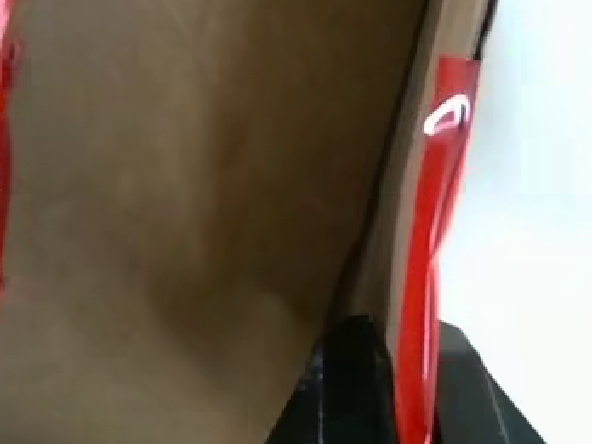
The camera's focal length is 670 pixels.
Looking at this photo, what's the depth of point <136, 339>? Tell me briefly.
Point <136, 339> sits about 3.5 inches away.

depth check: point <290, 436> beyond point <157, 339>?
no

From the camera, how far is point <225, 249>? Tell me briefly.
That's 3.7 inches.

Depth estimate for point <182, 17>, please. Tell me briefly.
Its depth is about 3.2 inches.

depth from camera for point <184, 29>
Tell me briefly.
It's roughly 3.2 inches from the lens.

How far away from the viewer does point <29, 211> sit? Tell me briefly.
About 2.9 inches from the camera.

Estimate the real-world distance between point <136, 339> and point <182, 17>. Tell me briefly.
Straight line: 1.6 inches.

